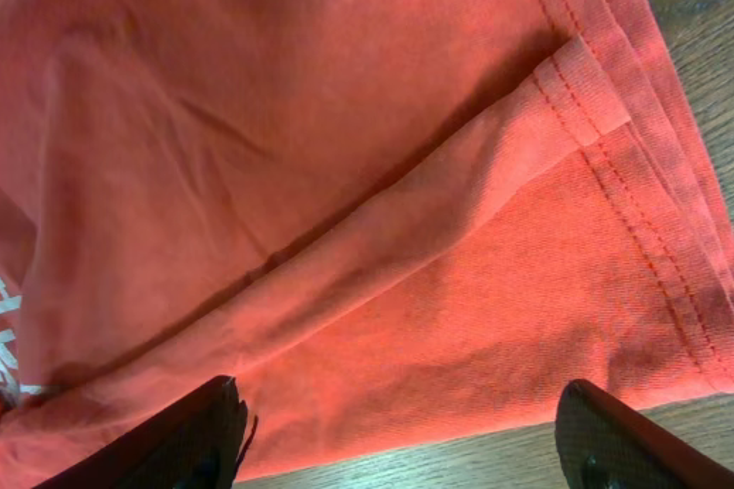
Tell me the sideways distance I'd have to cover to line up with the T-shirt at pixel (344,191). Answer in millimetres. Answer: Left: 21 mm.
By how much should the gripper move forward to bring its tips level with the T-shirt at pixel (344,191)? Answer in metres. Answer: 0.091 m.
